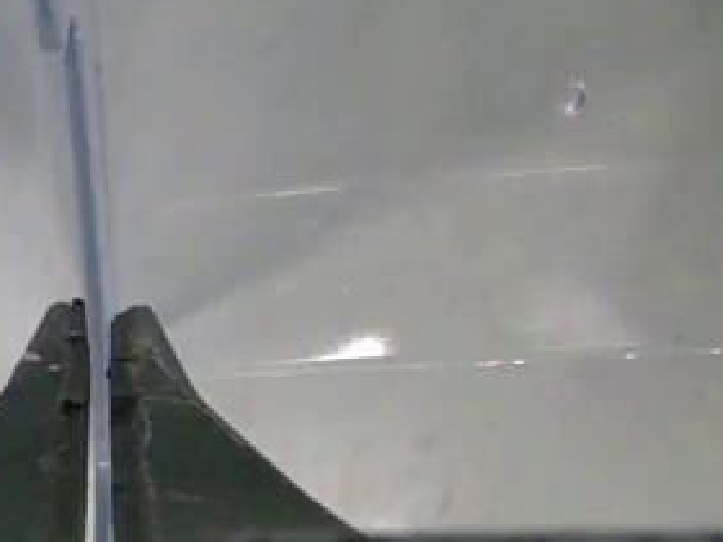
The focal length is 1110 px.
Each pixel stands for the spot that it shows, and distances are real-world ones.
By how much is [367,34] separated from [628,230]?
6.6 centimetres

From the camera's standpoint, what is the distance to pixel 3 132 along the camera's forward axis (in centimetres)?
14.7

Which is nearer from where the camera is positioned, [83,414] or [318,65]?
[83,414]

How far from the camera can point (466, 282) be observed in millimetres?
200

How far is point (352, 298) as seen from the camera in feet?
0.63

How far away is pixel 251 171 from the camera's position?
17.0 centimetres

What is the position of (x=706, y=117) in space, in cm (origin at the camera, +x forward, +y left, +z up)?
(19.9, -5.6, 2.6)

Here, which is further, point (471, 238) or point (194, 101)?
point (471, 238)

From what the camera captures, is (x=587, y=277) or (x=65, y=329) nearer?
(x=65, y=329)

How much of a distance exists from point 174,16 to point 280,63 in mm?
19

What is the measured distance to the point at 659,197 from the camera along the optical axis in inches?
8.07

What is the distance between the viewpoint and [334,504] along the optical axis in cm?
21.5

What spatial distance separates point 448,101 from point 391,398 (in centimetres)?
5.7

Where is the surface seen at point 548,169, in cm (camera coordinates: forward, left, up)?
(19.3, -3.0, 1.7)

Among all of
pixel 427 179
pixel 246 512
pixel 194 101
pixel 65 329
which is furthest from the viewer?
pixel 427 179

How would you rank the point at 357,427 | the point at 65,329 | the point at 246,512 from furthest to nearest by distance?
the point at 357,427
the point at 65,329
the point at 246,512

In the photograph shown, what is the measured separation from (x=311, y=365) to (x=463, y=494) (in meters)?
0.05

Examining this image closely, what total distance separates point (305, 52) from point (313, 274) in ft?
0.13

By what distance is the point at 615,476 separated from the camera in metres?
0.24

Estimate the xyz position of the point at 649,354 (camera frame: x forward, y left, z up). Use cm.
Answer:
(22.8, -5.2, -1.5)

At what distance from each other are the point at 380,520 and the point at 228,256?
0.238 feet

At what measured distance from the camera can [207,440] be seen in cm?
9.8

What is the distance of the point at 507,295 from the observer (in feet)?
0.67
